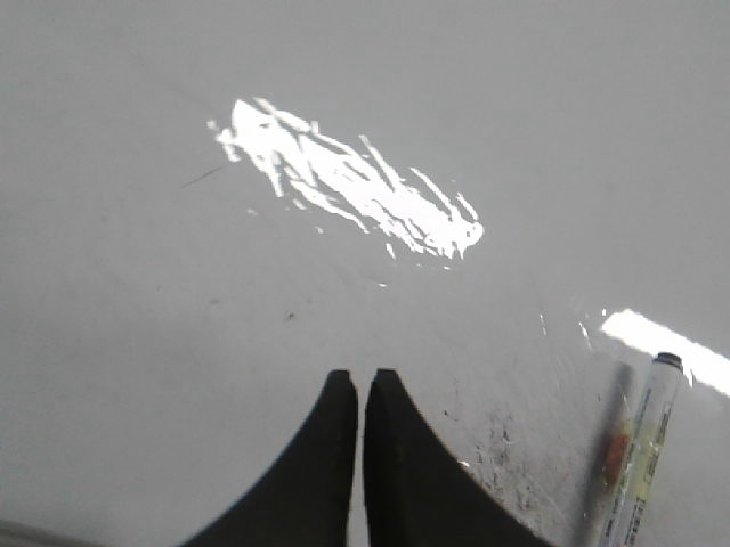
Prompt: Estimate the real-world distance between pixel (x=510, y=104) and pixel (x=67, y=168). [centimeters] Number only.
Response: 21.9

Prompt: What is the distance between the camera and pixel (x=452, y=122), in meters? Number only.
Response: 0.287

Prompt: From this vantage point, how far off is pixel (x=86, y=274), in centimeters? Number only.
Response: 20.0

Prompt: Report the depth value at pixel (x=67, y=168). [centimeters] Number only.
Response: 20.1

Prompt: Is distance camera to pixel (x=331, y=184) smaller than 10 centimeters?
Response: No

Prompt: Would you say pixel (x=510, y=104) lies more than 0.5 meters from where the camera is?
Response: No

